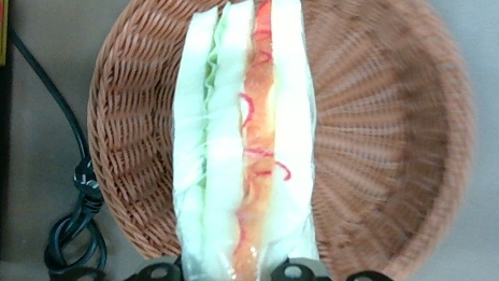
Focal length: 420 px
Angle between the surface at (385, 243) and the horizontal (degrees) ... 60
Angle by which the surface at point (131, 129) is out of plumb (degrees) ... 31
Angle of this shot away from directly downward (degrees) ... 18
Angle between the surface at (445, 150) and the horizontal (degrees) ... 59
